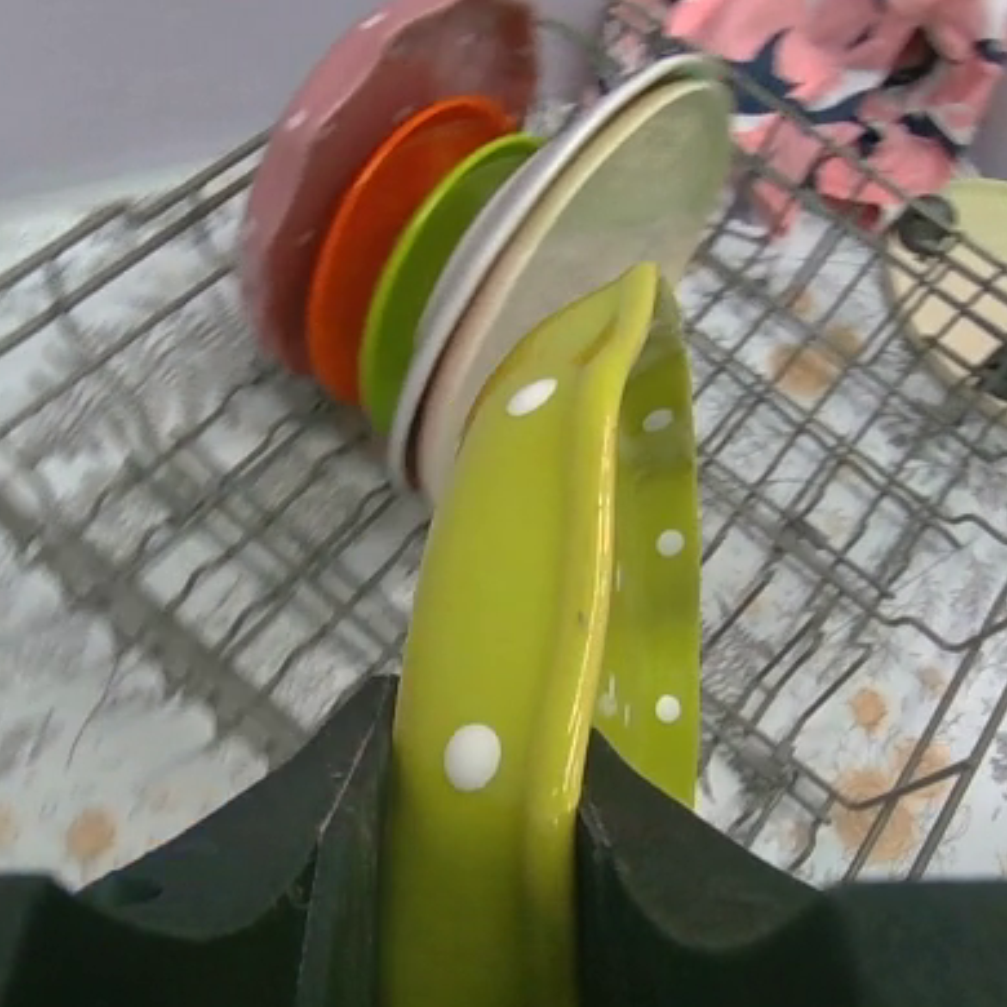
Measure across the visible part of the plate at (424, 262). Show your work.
Real size ≈ 12.0 cm
Edge pixels: (361, 395), (496, 140)
Apparent size = √((496 − 361)² + (395 − 140)²) = 289 px
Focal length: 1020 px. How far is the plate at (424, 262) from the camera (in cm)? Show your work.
Distance from the camera = focal length × real size ÷ apparent size = 1020 × 12.0 ÷ 289 = 42.4 cm
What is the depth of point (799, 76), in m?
0.611
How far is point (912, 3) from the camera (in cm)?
57.3
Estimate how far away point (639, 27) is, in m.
0.638
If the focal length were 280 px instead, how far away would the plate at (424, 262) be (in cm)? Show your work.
Distance from the camera = focal length × real size ÷ apparent size = 280 × 12.0 ÷ 289 = 11.6 cm
